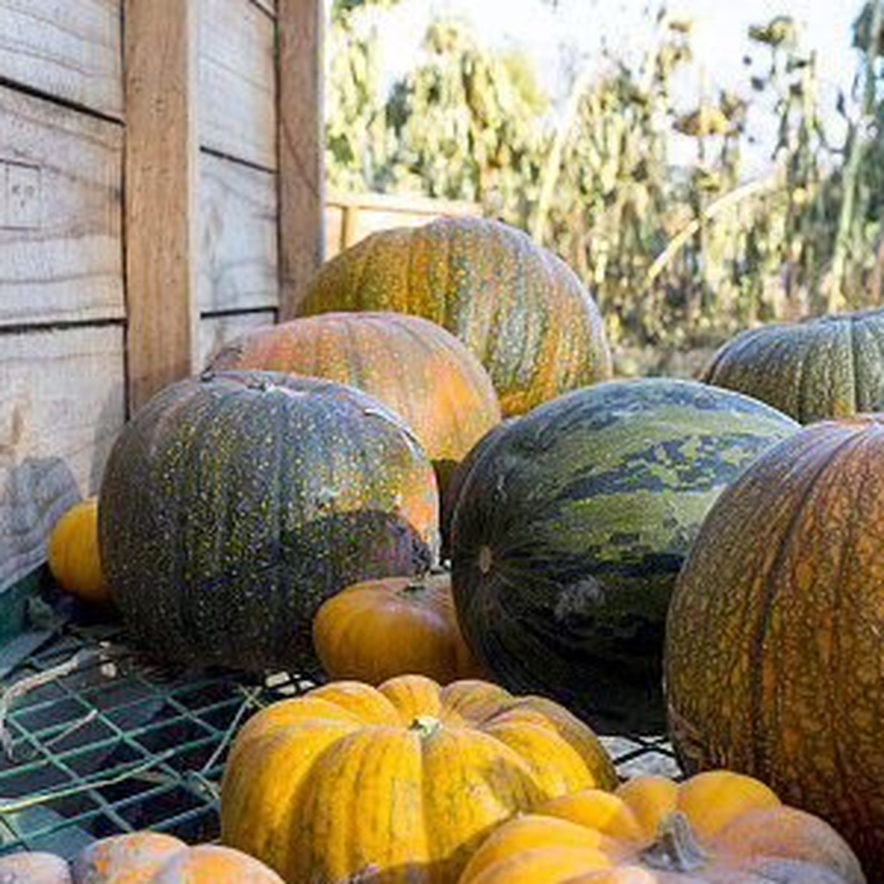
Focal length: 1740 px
front-most of the wooden plank near (160, 57), the point at (263, 414): The point at (263, 414).
the striped green pumpkin near (593, 534) z-depth: 100.5 cm.
farther object (the point at (546, 635) | the point at (387, 549)): The point at (387, 549).
depth of the point at (649, 546): 99.8 cm.
